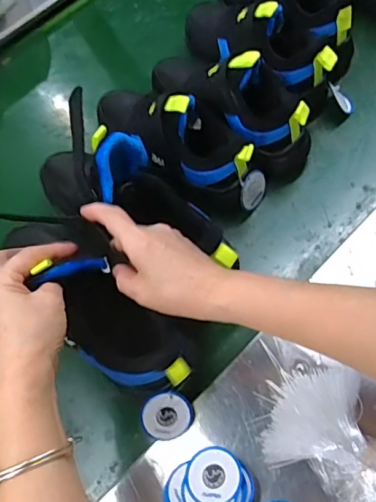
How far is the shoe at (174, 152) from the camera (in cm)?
57.1
